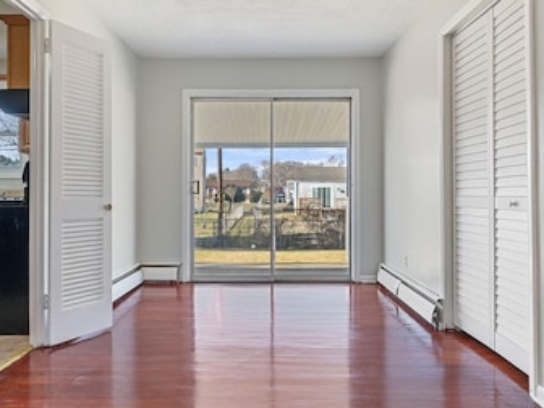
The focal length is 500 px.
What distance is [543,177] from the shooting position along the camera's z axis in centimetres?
234

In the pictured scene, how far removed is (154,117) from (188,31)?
50.0 inches

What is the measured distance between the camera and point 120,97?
496cm

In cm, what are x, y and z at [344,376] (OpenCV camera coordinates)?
(39, 94, 275)

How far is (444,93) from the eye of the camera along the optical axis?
372 centimetres

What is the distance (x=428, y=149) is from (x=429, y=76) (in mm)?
582

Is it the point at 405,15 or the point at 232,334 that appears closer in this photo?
the point at 232,334

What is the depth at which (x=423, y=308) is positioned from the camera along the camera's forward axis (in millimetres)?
3947

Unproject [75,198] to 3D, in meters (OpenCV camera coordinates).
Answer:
(-1.34, -0.04, 3.40)

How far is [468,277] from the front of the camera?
3.51 metres

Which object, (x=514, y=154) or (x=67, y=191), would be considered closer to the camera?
(x=514, y=154)

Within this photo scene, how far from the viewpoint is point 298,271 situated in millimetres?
5870

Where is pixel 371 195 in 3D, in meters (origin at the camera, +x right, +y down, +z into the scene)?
(1.12, -0.10, 5.68)

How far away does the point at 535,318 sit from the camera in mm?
2404

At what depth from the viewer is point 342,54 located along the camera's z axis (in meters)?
5.47

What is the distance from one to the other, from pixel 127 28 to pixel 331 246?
322 centimetres

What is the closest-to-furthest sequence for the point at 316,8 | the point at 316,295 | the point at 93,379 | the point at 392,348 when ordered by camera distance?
the point at 93,379 < the point at 392,348 < the point at 316,8 < the point at 316,295

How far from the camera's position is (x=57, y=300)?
327 centimetres

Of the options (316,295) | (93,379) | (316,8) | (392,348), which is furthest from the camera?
(316,295)

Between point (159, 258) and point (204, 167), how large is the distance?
1153 mm

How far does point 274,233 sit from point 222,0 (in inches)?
108

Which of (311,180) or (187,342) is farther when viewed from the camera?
(311,180)

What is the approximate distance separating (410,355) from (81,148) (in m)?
2.56
